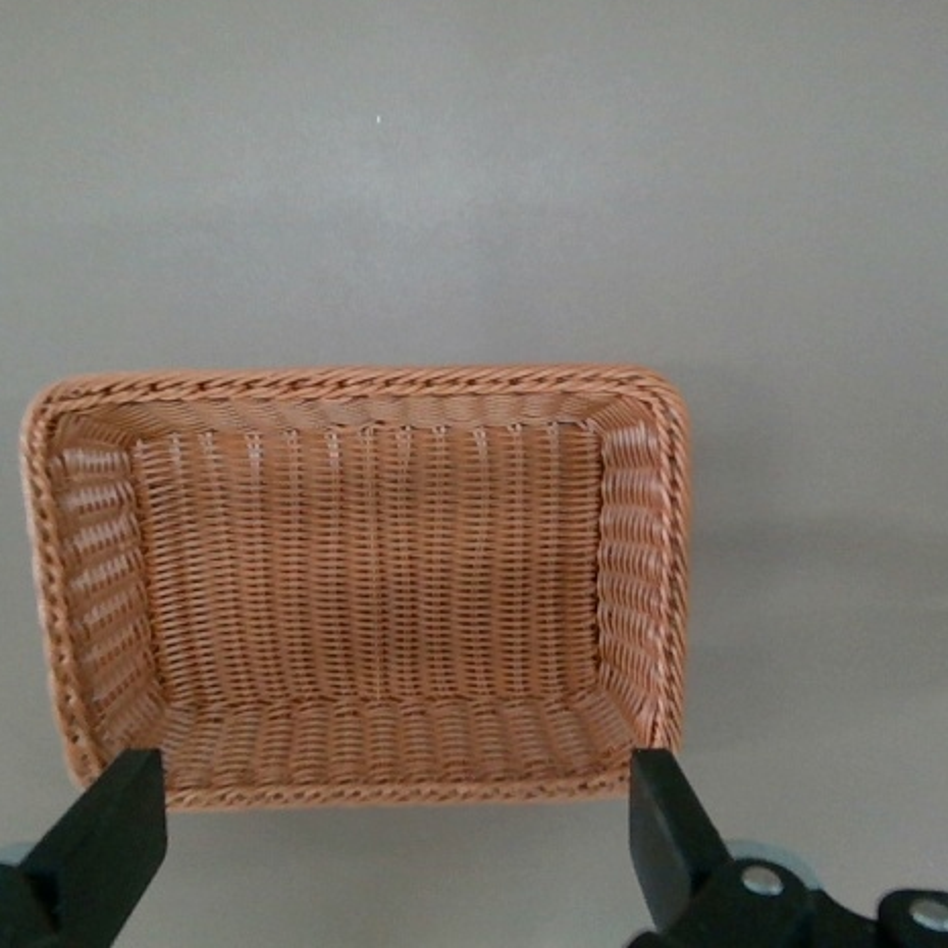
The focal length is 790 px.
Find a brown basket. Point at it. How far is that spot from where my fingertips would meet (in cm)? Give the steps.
Where the fingertips would meet: pixel (399, 766), depth ≈ 16.4 cm
Brown basket: pixel (345, 586), depth ≈ 47.8 cm
Forward = object depth - fingertip depth = 47.8 - 16.4 = 31.4 cm
Right of the fingertips ≈ -5.2 cm
Down from the fingertips ≈ 0.9 cm
Straight-line distance = √(forward² + right² + down²) = √(31.4² + (-5.2)² + 0.9²) = 31.8 cm
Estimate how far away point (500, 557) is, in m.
0.475
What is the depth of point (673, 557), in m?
0.421
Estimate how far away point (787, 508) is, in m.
0.480
